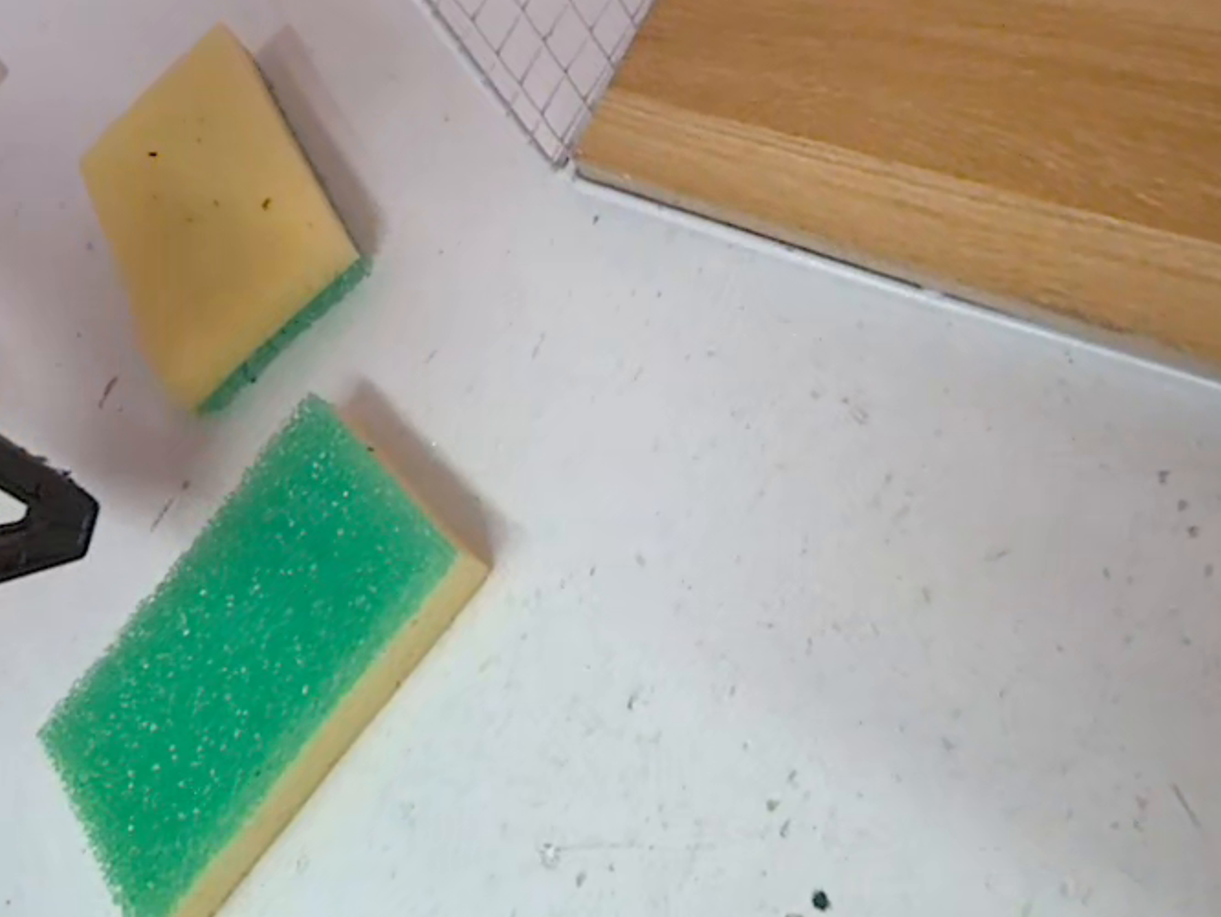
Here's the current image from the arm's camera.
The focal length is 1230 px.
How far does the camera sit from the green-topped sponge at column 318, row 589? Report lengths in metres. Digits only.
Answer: 0.314
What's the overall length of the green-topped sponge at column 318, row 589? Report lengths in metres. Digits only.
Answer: 0.116
